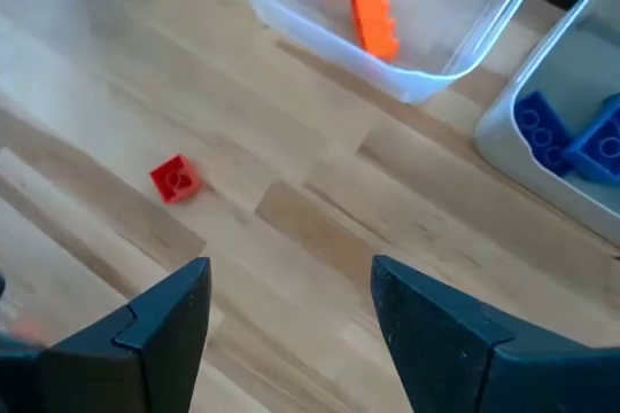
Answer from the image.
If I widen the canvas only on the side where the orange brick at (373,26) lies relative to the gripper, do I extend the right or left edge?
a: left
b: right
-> b
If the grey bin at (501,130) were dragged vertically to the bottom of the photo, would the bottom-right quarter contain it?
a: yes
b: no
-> a
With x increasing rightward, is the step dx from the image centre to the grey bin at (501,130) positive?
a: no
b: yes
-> b
